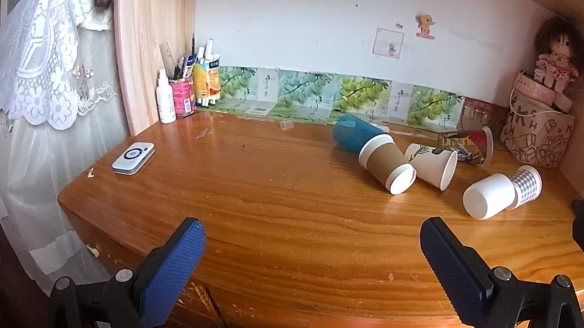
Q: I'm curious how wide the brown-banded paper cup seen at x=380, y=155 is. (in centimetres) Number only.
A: 5.7
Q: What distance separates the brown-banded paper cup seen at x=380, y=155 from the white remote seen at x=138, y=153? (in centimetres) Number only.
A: 44.1
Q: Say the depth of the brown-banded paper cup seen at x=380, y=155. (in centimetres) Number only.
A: 39.9
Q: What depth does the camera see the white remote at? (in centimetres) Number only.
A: 41.4
